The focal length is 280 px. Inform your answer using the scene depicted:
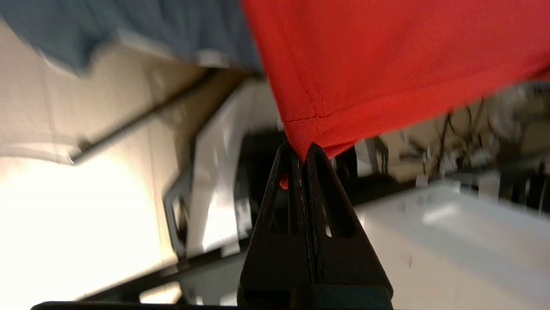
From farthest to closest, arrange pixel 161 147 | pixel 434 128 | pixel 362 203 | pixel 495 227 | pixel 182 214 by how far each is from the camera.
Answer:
pixel 434 128 > pixel 161 147 > pixel 182 214 > pixel 362 203 > pixel 495 227

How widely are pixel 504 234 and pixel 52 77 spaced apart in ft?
2.667

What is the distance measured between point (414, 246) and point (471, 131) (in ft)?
3.784

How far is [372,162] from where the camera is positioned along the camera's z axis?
0.694 m

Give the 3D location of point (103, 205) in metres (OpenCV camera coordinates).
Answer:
(-0.450, 0.122, 0.726)

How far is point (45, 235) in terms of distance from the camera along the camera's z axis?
69.4 cm

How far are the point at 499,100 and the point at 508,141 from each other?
18.5cm

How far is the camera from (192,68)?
2.302 feet

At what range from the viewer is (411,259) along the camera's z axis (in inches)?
10.78

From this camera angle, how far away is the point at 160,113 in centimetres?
70.6

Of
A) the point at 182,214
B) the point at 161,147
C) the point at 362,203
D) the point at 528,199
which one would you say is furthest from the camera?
the point at 161,147

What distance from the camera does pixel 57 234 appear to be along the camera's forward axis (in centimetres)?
70.3

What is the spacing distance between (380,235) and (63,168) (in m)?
0.717

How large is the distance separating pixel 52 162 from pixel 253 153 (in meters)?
0.481

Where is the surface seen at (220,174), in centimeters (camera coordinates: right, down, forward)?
(-11.1, 3.2, 56.2)

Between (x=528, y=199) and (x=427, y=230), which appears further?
(x=528, y=199)

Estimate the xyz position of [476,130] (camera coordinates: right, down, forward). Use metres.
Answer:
(0.857, -0.118, 1.186)

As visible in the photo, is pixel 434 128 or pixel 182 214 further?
pixel 434 128

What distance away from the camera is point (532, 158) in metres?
0.453

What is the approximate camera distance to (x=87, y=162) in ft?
2.215

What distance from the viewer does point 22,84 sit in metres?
0.581

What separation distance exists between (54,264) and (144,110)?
47.6 cm

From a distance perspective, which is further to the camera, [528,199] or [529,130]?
[529,130]
